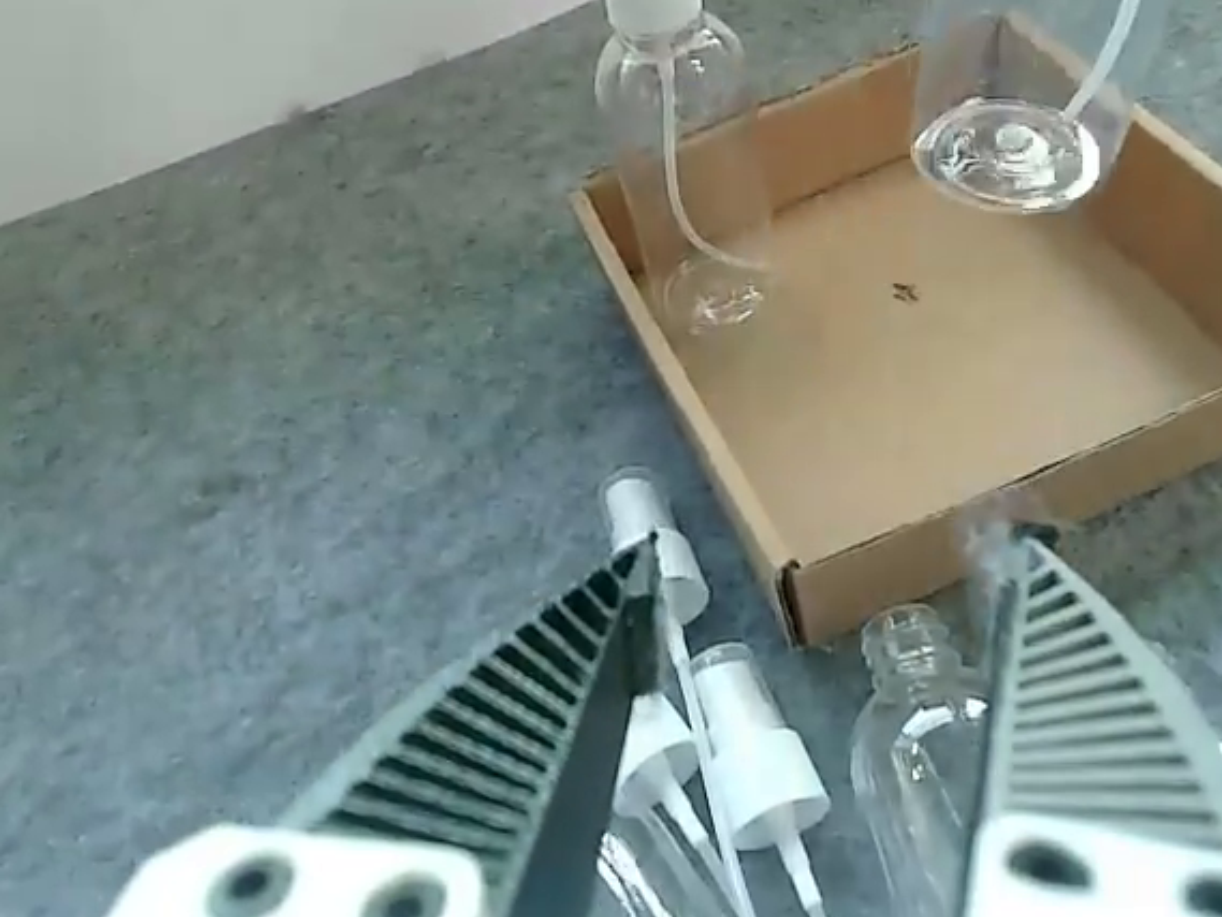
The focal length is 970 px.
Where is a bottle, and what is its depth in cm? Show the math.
Location: (675, 99)
Endpoints: (610, 130), (752, 94)
Apparent size = sqrt((752 - 610)^2 + (130 - 94)^2) = 146 px
Actual size ≈ 3.8 cm
Distance from the camera = focal length * actual size / apparent size = 970 * 3.8 / 146 = 25.2 cm
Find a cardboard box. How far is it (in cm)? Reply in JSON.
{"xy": [948, 355], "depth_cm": 28.4}
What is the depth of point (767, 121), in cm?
30.7
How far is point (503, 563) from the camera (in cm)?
27.1
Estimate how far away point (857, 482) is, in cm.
26.4
